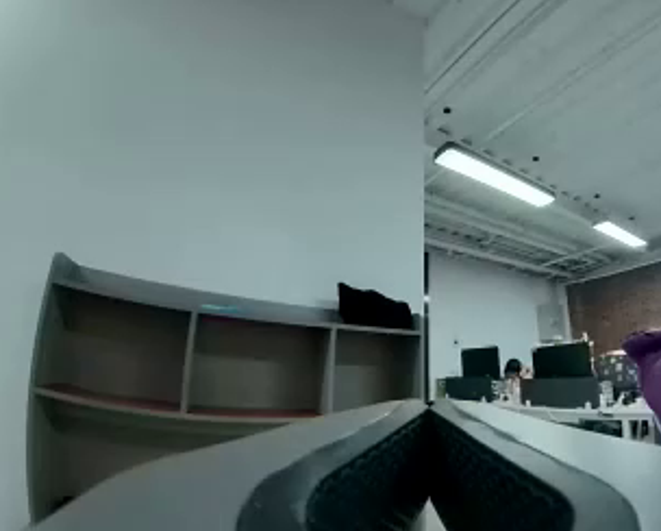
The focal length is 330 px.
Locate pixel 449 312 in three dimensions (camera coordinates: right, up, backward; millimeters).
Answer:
(1480, -624, -3983)

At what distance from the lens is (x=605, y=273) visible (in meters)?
3.886

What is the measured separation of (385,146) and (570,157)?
6.693 ft

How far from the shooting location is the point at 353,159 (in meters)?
1.106

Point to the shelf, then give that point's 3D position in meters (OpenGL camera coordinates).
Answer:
(203,375), at (-0.316, -0.266, -0.812)

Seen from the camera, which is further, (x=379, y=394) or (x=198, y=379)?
(x=379, y=394)

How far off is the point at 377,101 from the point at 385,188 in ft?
1.296

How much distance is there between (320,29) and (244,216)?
0.898 m

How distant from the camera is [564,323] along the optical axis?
4.418 metres

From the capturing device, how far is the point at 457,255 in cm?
423.4

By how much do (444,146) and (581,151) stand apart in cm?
127.1

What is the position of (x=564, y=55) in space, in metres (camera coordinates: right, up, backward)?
(1.275, 1.221, -1.324)

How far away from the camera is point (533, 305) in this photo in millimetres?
4418

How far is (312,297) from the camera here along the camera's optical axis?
0.952 meters

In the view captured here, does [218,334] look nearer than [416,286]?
Yes

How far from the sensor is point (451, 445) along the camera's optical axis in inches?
3.69

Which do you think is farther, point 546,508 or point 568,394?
point 568,394

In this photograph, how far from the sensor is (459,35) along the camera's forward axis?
143.5 cm
